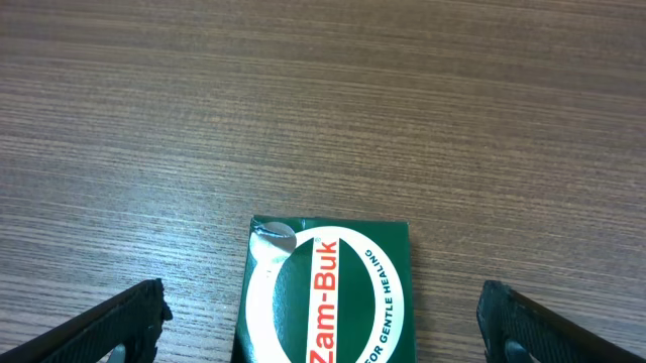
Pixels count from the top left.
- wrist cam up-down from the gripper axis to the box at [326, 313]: 2 centimeters down
